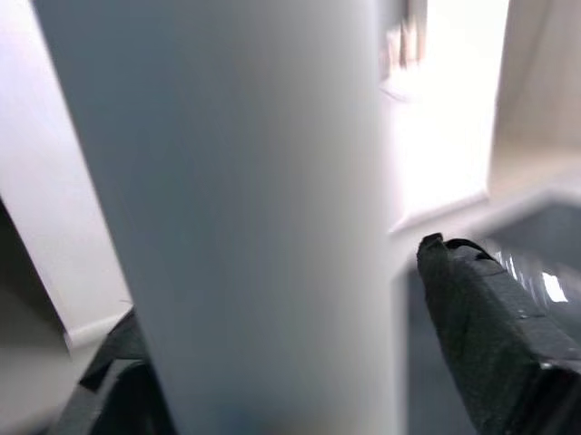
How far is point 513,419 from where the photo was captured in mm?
61

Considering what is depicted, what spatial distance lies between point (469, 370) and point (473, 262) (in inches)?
0.85

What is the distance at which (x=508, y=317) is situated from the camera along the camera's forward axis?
0.06 m

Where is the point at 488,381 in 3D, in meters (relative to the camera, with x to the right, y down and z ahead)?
(0.035, 0.030, 0.066)

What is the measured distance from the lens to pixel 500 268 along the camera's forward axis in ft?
0.25

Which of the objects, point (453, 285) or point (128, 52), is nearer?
point (128, 52)

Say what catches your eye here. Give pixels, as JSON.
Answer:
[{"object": "leg", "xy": [228, 208]}]

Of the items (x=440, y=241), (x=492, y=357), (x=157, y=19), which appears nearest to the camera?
(x=157, y=19)

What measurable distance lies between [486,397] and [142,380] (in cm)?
6.0

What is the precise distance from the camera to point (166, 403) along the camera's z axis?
6.2 centimetres

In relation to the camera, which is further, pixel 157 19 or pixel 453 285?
pixel 453 285

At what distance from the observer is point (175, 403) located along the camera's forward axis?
6.2cm

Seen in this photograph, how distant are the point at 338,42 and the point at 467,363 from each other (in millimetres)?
64

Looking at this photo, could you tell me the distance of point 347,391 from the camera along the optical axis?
0.205 feet

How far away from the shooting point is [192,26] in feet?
0.15

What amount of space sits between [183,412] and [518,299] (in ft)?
0.20

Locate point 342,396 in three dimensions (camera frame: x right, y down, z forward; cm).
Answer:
(0.8, 3.1, 6.2)

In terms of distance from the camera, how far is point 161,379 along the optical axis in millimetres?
62
